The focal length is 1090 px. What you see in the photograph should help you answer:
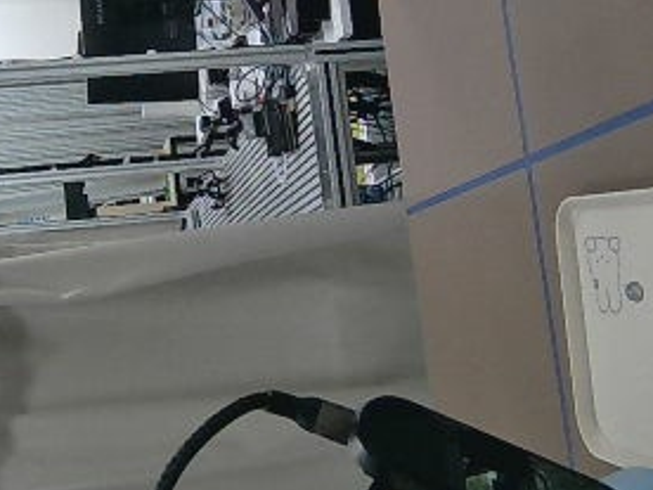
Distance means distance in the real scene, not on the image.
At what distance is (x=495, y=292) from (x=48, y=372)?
100.8cm

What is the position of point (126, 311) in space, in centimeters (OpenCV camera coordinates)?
(-35.6, 11.9, 193.5)

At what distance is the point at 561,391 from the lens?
1.05 metres

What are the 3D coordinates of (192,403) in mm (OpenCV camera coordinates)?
(-239, 282, 1953)

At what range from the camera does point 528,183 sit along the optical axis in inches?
42.03

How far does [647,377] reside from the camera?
34.88 inches

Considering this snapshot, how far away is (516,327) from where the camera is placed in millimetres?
1132

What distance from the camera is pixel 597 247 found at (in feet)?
3.09

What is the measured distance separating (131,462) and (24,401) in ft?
0.71

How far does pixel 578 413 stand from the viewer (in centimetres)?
99.0

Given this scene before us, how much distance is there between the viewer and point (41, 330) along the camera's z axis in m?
1.91

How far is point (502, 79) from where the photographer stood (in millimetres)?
1104

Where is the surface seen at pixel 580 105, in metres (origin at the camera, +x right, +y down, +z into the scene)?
(0.215, -0.119, 0.948)

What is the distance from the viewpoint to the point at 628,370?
36.01 inches
